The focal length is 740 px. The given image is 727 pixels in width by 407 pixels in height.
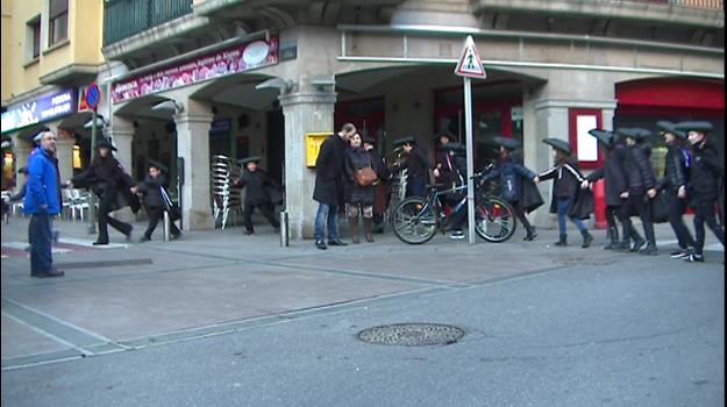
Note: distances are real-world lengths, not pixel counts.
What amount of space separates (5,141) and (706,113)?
668 inches

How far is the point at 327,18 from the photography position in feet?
41.1

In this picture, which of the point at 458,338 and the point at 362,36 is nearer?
the point at 458,338

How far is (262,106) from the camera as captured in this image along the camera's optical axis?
18.5 metres

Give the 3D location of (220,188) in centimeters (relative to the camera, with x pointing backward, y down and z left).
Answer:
(-1599, -31, 307)

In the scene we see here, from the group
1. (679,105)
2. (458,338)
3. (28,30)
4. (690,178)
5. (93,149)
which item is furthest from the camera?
(679,105)

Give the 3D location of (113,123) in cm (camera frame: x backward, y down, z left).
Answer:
(-422, -45, 142)

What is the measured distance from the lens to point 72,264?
275 inches

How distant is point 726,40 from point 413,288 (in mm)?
4910

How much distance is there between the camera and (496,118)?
52.0 feet

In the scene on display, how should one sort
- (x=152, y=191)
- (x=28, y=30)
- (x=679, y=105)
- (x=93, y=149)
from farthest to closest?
(x=679, y=105) > (x=152, y=191) > (x=93, y=149) > (x=28, y=30)

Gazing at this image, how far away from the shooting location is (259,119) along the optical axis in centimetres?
1995

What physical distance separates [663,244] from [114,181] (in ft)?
29.6

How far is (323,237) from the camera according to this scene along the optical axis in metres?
11.2

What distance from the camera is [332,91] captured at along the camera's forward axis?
12734 mm

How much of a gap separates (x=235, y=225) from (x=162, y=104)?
17.9 ft

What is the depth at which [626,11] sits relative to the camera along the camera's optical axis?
14.2m

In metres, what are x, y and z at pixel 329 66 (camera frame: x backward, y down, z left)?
(-12.70, -2.33, 0.58)

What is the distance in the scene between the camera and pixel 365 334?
19.0ft

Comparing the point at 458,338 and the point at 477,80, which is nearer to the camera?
the point at 458,338

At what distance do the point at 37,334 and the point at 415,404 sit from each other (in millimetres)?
2391

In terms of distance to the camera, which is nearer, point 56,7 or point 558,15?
point 56,7

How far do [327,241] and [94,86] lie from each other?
27.7 feet
